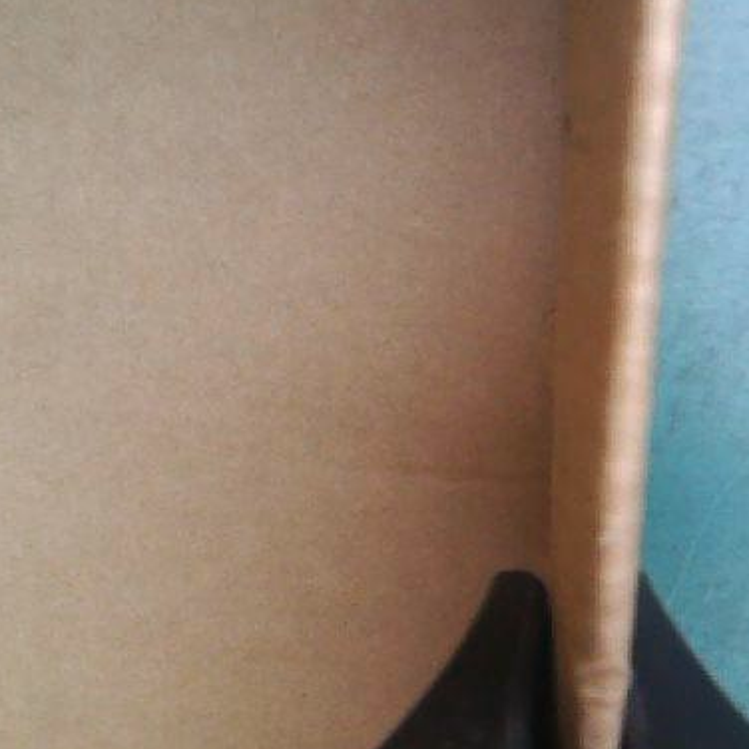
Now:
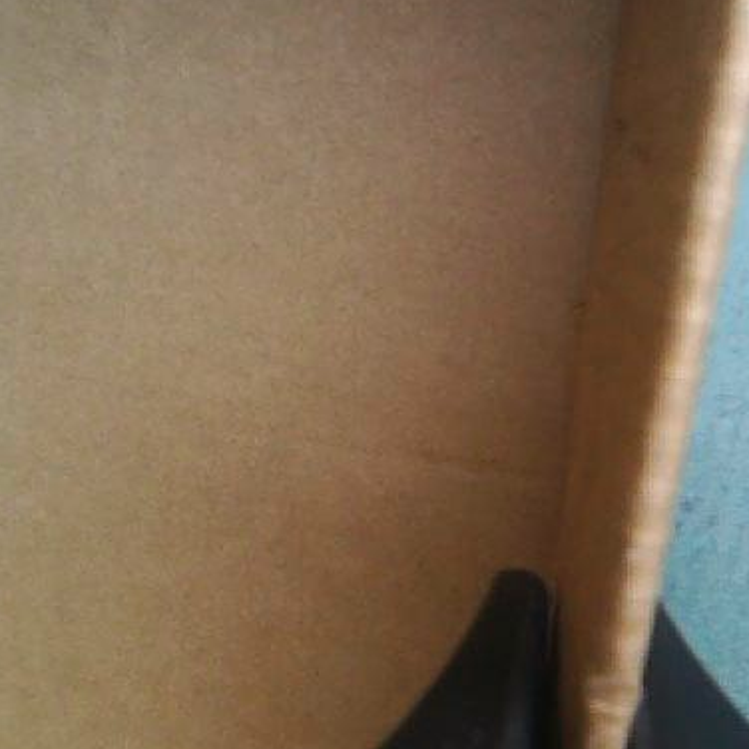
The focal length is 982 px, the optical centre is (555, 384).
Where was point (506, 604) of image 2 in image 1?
on the gripper
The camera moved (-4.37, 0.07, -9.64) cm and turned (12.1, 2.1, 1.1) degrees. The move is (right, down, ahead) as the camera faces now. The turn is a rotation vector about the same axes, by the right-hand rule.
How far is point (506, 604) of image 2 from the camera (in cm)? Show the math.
Match in image 1: it moves with the camera, so can't triangulate
Depth ~ 10.7 cm
